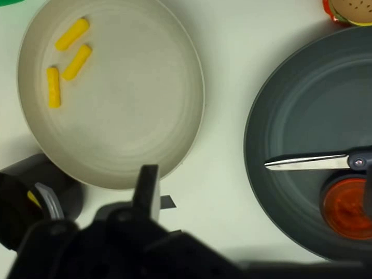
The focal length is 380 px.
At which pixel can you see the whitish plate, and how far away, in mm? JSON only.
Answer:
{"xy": [132, 97], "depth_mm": 471}

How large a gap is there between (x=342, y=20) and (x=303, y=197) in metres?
0.191

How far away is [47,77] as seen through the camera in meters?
0.489

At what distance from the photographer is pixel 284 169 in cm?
41.8

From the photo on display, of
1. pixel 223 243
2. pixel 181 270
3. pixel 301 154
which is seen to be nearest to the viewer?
pixel 181 270

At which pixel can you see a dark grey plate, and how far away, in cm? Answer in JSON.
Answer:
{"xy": [319, 87], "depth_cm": 39.4}

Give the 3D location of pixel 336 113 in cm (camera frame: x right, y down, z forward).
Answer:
(15.7, -2.8, 39.8)

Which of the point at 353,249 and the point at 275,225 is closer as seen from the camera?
the point at 353,249

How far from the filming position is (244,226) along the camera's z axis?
0.474 metres

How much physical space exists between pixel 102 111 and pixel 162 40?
12.4 cm

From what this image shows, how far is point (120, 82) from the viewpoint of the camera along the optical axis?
471 millimetres

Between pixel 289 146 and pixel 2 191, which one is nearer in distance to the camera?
pixel 289 146

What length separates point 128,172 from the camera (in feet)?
1.609

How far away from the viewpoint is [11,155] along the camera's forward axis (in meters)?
0.562

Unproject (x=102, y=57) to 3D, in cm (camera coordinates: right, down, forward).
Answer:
(-10.4, -10.3, 46.9)

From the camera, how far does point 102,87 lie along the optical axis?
1.577ft

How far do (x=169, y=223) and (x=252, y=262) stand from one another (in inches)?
4.59

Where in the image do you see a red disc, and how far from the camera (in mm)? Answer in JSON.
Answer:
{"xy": [348, 211], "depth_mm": 403}

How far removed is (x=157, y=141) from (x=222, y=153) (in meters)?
0.082

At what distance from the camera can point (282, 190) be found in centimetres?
42.6
